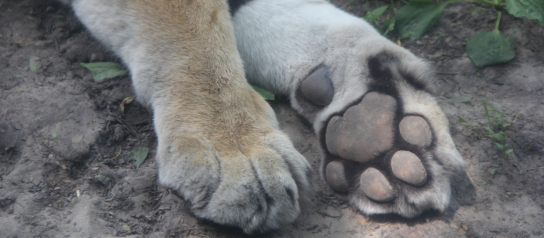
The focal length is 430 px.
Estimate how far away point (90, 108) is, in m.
0.43
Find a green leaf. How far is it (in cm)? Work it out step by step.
Position in the image: (490, 48)
Endpoints: (466, 49), (514, 47)
Apparent span = sqrt((514 - 466)^2 + (49 - 47)^2) = 48 px
Actual span ≈ 5.5 cm
Depth = focal length * actual span / apparent span = 430 * 5.5 / 48 = 49.3 cm
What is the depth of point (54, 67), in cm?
45.6
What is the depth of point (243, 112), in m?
0.37
